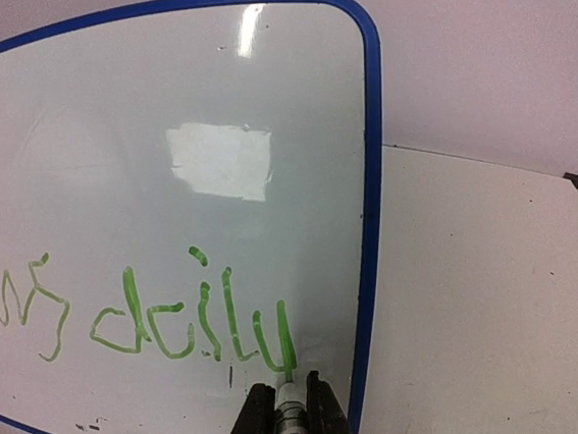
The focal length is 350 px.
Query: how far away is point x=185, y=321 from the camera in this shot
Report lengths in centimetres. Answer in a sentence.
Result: Seen from the camera, point x=185, y=321 lies at a depth of 12.6 cm.
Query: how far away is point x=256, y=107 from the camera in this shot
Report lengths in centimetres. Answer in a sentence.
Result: Seen from the camera, point x=256, y=107 lies at a depth of 11.2 cm.
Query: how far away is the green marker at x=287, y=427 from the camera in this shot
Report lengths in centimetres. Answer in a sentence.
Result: Seen from the camera, the green marker at x=287, y=427 lies at a depth of 7.2 cm.
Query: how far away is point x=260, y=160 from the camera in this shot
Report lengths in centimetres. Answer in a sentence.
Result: Seen from the camera, point x=260, y=160 lies at a depth of 11.5 cm.
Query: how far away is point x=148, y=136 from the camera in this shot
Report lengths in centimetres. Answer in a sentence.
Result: Seen from the camera, point x=148, y=136 lies at a depth of 11.5 cm.
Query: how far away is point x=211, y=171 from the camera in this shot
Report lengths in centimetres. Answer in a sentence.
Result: Seen from the camera, point x=211, y=171 lies at a depth of 11.6 cm.
